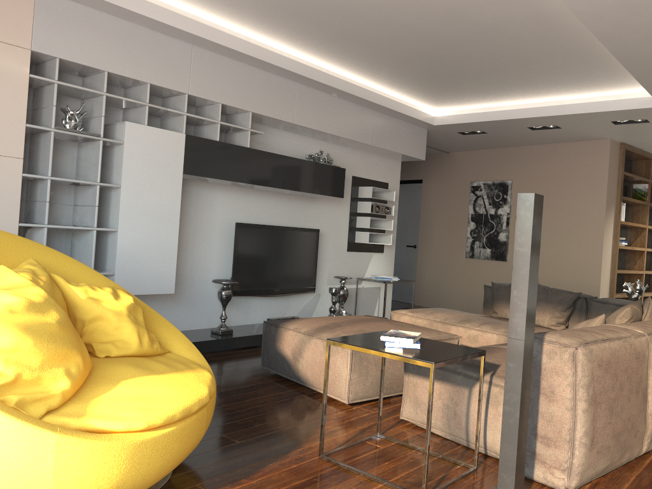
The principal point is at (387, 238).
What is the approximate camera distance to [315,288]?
6078mm

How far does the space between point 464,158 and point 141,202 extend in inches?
216

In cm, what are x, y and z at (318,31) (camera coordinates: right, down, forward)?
(-56, -168, 453)

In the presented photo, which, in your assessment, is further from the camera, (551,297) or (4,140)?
(551,297)

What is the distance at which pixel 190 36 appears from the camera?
170 inches

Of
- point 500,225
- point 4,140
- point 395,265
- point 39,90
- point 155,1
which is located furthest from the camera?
point 395,265

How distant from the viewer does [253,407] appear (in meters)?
3.31

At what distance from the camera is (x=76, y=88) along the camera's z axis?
3.82 metres

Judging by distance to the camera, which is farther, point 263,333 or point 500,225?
point 500,225

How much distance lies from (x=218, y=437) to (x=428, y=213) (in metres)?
6.70

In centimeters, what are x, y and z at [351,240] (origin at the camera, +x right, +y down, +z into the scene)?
(-43, 2, 671)

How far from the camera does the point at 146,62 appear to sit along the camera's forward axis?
4.19 m

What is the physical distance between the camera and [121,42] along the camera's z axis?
4.04 meters

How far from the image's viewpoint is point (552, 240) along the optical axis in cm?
751

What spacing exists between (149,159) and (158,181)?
0.18 m

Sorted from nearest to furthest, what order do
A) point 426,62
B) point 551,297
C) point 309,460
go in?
point 309,460
point 551,297
point 426,62

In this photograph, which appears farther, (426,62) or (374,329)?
(426,62)

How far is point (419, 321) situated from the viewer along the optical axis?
4.98 m

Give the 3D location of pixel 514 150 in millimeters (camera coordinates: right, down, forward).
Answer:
(1813, -1265, 8021)

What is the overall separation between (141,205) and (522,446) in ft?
10.8

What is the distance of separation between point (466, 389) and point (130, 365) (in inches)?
62.3

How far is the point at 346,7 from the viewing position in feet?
13.2

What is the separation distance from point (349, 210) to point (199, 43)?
2.72m
